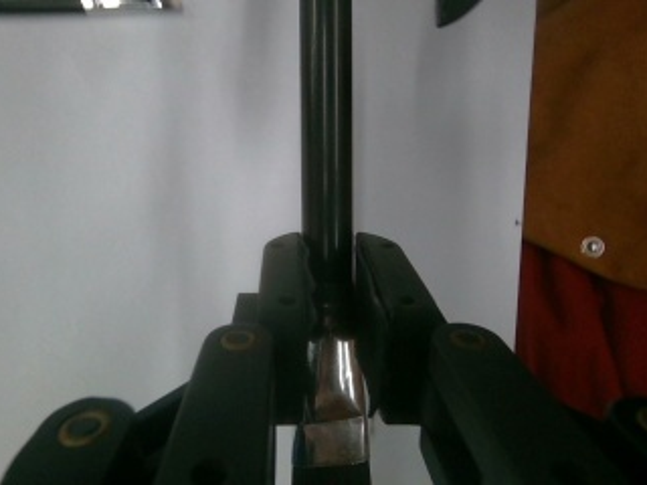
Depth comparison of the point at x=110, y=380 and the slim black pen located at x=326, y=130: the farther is the point at x=110, y=380.
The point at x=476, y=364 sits 6.4 centimeters from the camera.
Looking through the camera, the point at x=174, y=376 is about 15.7 centimeters away.
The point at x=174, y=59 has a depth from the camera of 16.9 centimeters.
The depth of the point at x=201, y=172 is 16.7 centimeters.
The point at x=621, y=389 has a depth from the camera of 24.2 centimeters.
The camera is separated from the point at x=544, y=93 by 25.5 centimeters.
